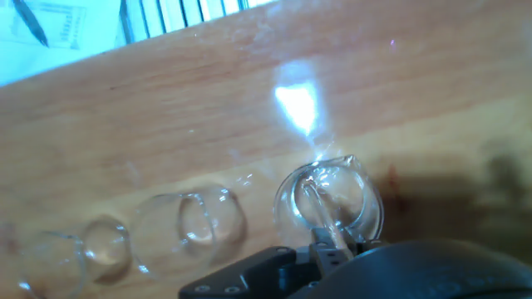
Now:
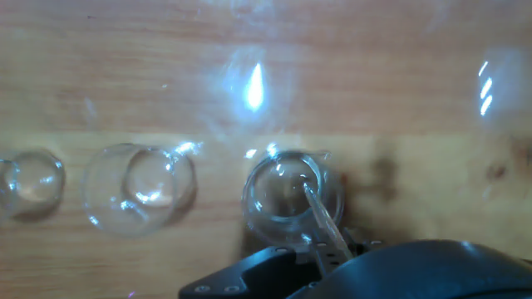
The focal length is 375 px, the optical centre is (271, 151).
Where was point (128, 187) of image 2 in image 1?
[184, 232]
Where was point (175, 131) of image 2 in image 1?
[212, 170]
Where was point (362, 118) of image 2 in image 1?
[390, 108]
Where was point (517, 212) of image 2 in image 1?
out of view
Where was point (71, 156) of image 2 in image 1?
[129, 217]
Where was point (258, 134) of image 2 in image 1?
[289, 153]
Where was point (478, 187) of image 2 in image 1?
out of view
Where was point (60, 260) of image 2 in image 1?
out of view
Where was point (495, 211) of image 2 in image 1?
out of view
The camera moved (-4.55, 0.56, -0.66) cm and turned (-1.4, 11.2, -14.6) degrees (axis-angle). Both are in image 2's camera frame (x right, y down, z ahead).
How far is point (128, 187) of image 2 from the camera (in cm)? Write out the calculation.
In image 1: (184, 232)
Lens distortion: small
With the camera's turn undone = (184, 232) rotated by (1.4, -11.2, 14.6) degrees = (85, 192)
Disparity in x = 85 - 128 = -43 px
Pixels from centre = 85 - 271 = -186 px
Depth = (focal length * move right - pixels from centre * move ahead) / disparity = (375 * (-4.55) - (-186) * (-0.66)) / (-43) = (-1706.25 - 122.76) / (-43) = -1829.01 / (-43) = 42.5 cm
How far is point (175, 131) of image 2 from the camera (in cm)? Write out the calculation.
In image 1: (212, 170)
Lens distortion: small
With the camera's turn undone = (212, 170) rotated by (1.4, -11.2, 14.6) degrees = (132, 136)
Disparity in x = 132 - 175 = -43 px
Pixels from centre = 132 - 271 = -139 px
Depth = (focal length * move right - pixels from centre * move ahead) / disparity = (375 * (-4.55) - (-139) * (-0.66)) / (-43) = (-1706.25 - 91.74) / (-43) = -1797.99 / (-43) = 41.8 cm
